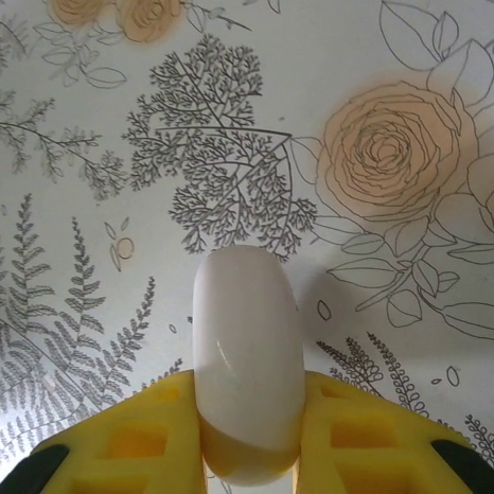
Q1. How far would my fingertips travel in a straight line to get to the smooth white pebble-shaped charging case seen at (246, 336) in centimetres? Answer in JSON.
A1. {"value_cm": 3.0}

